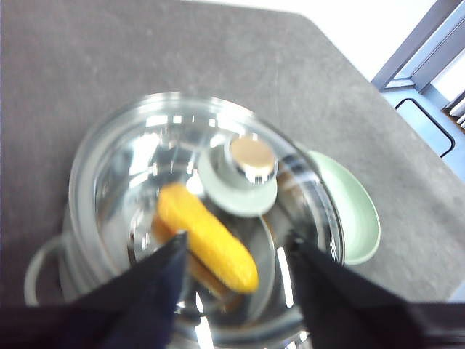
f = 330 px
**Question:** Is the knob near (251,161) right of the gripper or left of it?
**Answer:** right

**Question:** If we only count the gripper's forward direction, how far is the knob near (251,161) from the fingertips?
**Answer:** 119 millimeters

